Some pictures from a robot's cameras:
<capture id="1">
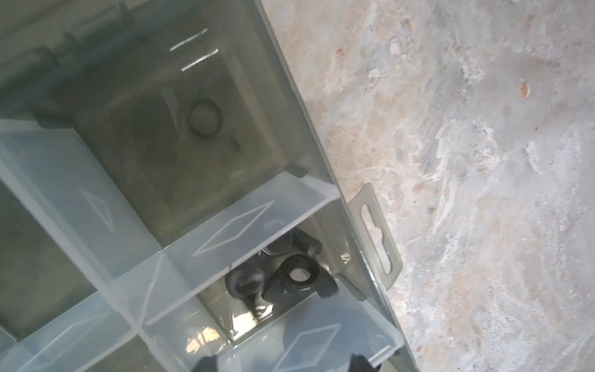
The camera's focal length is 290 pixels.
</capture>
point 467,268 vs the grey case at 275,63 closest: the grey case at 275,63
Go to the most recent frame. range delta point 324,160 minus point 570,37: -50 mm
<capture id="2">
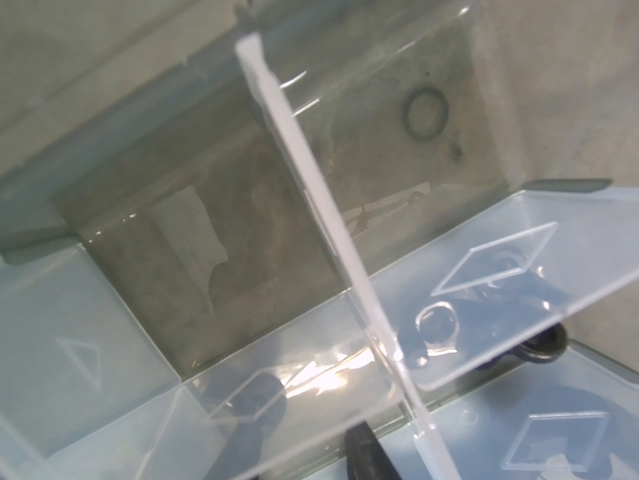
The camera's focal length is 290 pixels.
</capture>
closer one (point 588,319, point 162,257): point 162,257
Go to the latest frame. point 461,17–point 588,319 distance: 121 mm
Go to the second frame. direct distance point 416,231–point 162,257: 92 mm
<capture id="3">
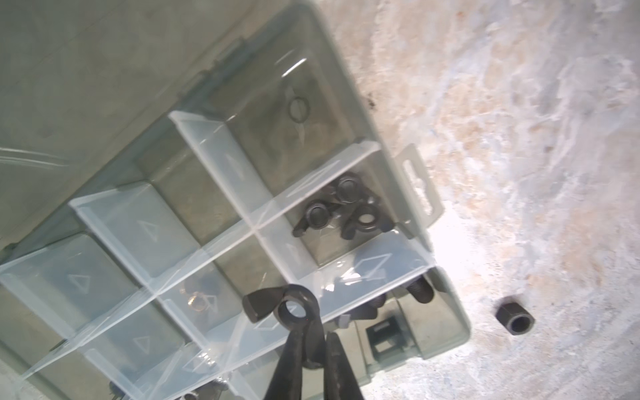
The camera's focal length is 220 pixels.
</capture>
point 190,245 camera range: 178 mm
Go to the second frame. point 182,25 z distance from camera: 90 mm
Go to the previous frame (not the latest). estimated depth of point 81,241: 96 mm
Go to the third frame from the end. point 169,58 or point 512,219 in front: point 169,58
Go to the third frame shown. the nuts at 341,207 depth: 169 mm
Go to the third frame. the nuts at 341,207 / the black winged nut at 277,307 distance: 83 mm
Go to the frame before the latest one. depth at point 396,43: 98 mm
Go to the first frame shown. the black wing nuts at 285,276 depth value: 139 mm
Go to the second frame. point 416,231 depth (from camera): 110 mm
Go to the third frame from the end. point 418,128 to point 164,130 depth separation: 42 mm
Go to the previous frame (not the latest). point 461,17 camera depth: 99 mm
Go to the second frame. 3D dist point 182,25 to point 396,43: 66 mm
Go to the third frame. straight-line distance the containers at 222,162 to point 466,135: 159 mm
